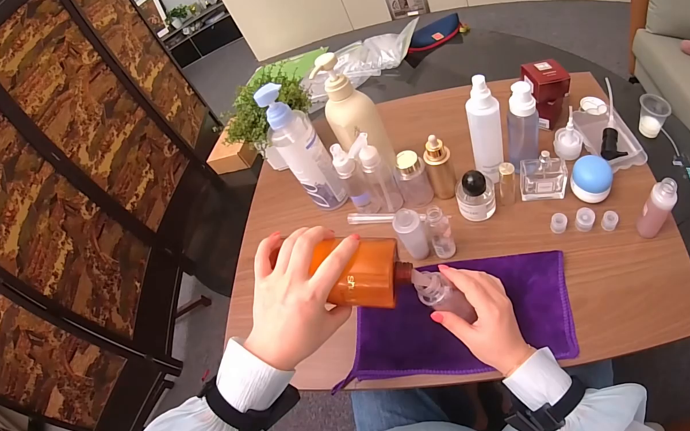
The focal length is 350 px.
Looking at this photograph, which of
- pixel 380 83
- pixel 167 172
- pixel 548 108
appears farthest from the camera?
pixel 167 172

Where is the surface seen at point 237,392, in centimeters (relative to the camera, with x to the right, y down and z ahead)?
(-10.5, 15.6, 28.3)

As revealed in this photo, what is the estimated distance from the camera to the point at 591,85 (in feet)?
1.825

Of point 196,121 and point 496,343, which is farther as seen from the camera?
point 196,121

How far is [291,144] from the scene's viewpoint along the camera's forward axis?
506mm

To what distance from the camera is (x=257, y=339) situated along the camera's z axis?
0.306m

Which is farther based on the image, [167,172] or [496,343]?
[167,172]

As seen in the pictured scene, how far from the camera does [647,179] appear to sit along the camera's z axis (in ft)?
1.325

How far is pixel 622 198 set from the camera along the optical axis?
1.327 ft

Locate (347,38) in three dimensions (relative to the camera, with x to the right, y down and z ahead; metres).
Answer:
(-0.028, -1.228, 2.239)

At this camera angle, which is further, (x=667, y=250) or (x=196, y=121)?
(x=196, y=121)

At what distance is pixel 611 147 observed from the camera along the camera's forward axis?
42.6 cm

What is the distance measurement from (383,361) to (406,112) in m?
0.472

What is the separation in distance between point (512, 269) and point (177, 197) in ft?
5.374

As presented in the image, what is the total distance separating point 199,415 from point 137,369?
45.51 inches

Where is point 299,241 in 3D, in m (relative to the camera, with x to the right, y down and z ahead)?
(-0.042, 0.023, 0.317)

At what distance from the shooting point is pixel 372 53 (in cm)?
87.3

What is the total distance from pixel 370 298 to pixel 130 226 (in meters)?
1.425

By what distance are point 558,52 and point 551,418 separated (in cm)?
77.3

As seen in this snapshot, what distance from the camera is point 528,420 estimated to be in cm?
32.0

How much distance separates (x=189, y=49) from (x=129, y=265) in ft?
10.357

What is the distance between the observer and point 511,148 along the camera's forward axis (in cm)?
48.6

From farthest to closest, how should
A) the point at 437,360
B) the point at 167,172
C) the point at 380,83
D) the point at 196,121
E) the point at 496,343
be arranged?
the point at 196,121 → the point at 167,172 → the point at 380,83 → the point at 437,360 → the point at 496,343
